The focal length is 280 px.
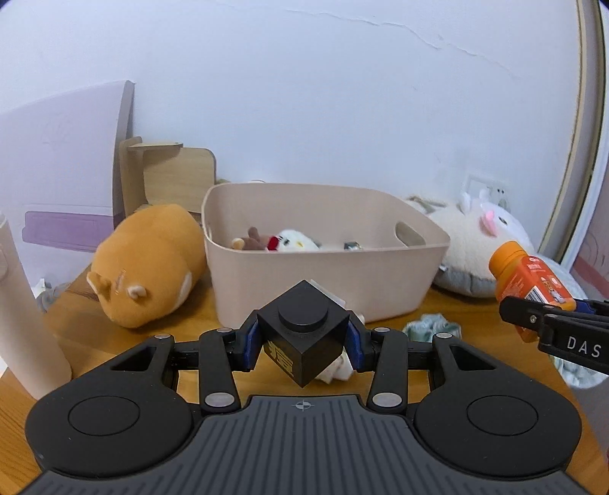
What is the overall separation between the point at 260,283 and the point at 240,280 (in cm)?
1.8

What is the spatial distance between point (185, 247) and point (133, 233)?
0.203 feet

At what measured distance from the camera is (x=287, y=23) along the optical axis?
1.398 feet

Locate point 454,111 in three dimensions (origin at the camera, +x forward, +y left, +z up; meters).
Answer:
(0.512, -0.332, 0.304)

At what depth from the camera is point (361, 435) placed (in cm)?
4.9

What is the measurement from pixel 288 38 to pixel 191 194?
0.37m

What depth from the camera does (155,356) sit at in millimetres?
78

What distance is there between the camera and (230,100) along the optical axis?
19.70 inches

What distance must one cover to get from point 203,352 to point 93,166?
0.60 m

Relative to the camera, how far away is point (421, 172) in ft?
1.90

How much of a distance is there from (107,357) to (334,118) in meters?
0.55

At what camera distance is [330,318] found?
0.395 feet

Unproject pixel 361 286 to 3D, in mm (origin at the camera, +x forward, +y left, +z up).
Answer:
(289, -59, -39)

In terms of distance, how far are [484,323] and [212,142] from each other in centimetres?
60.3

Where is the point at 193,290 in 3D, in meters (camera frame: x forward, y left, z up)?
(0.355, 0.145, -0.055)

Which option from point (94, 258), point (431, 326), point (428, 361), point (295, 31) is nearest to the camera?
point (428, 361)

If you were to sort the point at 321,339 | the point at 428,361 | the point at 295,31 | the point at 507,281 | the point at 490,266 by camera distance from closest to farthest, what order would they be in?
1. the point at 428,361
2. the point at 321,339
3. the point at 507,281
4. the point at 490,266
5. the point at 295,31

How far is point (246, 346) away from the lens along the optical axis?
0.10 metres

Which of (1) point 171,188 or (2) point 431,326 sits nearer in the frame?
(2) point 431,326

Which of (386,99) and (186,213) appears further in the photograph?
(386,99)

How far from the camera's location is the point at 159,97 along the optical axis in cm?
48.3

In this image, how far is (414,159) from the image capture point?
567 millimetres
